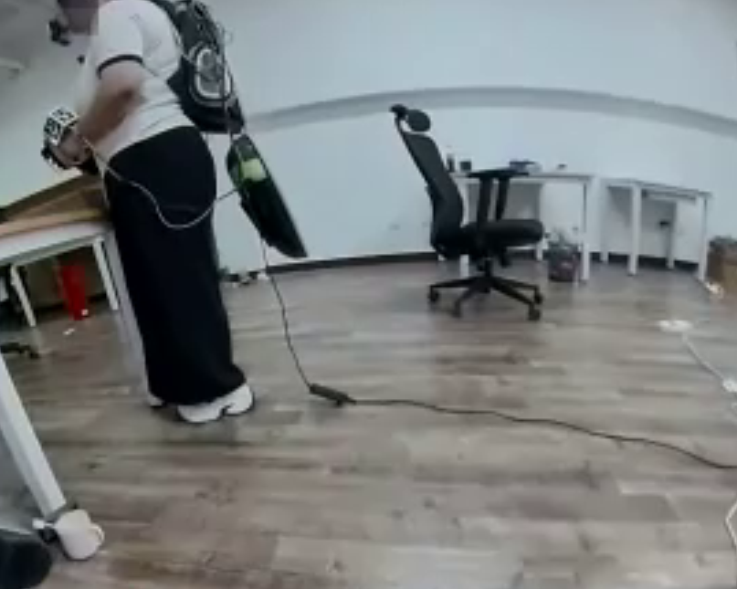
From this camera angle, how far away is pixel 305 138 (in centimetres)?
402.3

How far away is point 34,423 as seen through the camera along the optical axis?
4.316ft

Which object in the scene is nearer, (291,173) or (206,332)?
(206,332)

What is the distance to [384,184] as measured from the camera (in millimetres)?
4147

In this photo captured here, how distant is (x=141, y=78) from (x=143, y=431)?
112.9cm

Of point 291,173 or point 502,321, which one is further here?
point 291,173

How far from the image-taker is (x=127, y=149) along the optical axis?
3.615 ft

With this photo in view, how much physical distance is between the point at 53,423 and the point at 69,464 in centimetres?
43.7

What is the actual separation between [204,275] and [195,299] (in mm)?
82

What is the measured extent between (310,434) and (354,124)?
3.400m

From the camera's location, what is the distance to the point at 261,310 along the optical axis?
2.795m

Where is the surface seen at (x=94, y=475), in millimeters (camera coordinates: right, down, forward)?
(-796, 509, 961)

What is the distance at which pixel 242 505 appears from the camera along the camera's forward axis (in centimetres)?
87.6

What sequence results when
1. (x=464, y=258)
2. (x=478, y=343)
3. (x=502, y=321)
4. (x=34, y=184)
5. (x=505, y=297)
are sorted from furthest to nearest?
(x=34, y=184) > (x=464, y=258) > (x=505, y=297) > (x=502, y=321) > (x=478, y=343)

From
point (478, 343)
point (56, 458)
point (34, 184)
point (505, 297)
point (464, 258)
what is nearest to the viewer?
point (56, 458)

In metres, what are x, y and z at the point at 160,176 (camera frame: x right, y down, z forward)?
(-0.559, -0.375, 1.145)

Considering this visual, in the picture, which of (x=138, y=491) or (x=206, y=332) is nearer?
(x=138, y=491)

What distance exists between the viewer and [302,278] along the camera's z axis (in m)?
3.882

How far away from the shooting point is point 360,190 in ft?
13.643

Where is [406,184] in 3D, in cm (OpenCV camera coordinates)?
(36.5, -98.8, 415.3)

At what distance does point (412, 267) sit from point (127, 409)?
2952mm

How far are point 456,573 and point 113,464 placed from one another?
101.2 cm

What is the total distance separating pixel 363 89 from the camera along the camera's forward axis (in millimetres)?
3881
